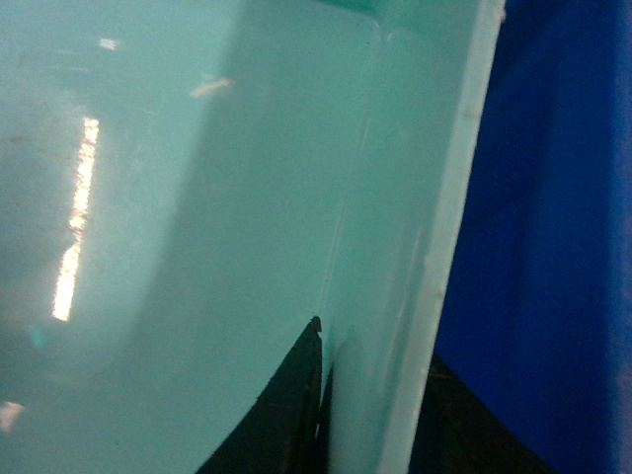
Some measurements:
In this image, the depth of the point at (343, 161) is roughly six inches.
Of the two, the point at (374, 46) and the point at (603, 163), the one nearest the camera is the point at (603, 163).
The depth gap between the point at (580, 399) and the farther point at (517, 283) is two inches.
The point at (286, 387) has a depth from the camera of three inches.
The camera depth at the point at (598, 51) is six inches.
